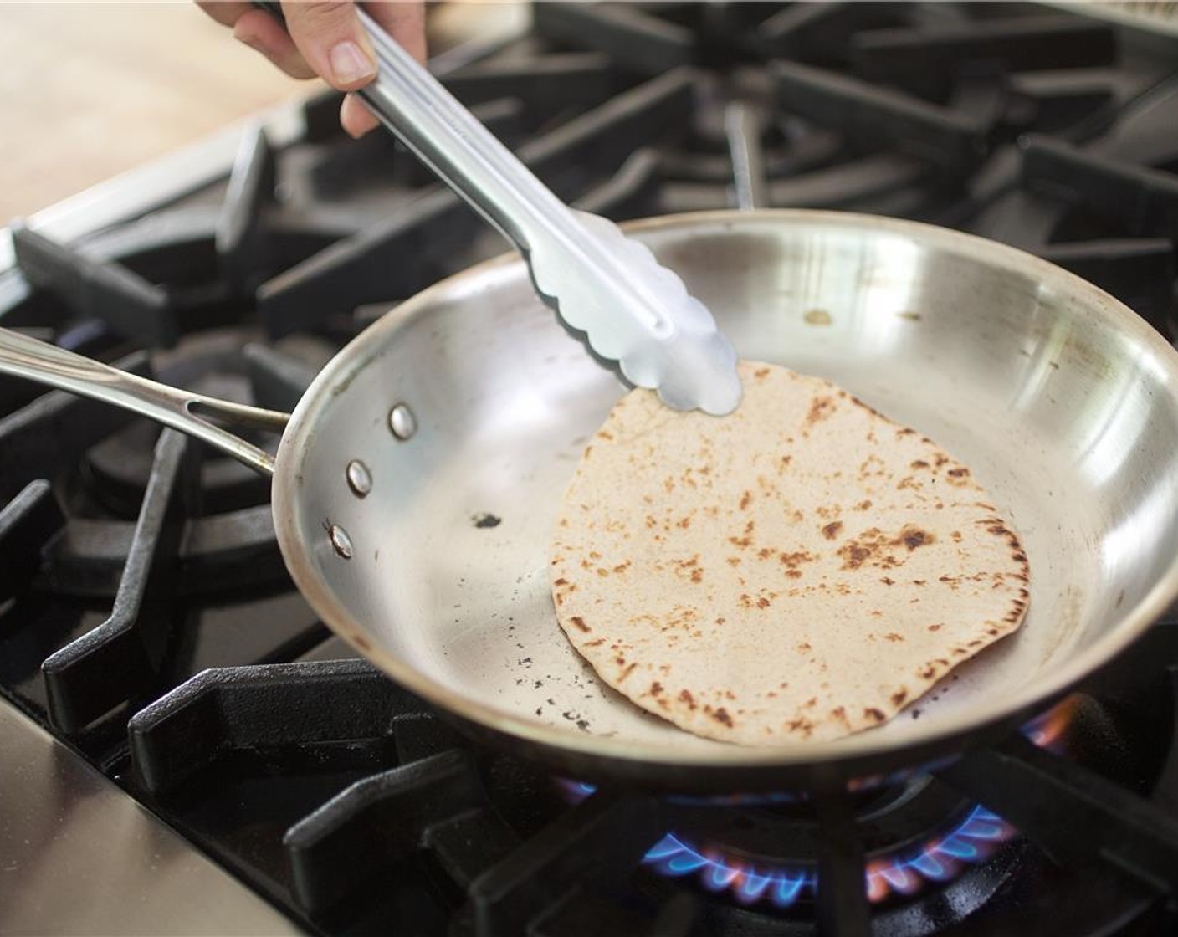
Prompt: will need to grip the tortilla located at (780, 564), how wide is it
Use meters. Reply in plain English.
Response: To fit around the tortilla located at (780, 564), the fingers should spread 0.155 m.

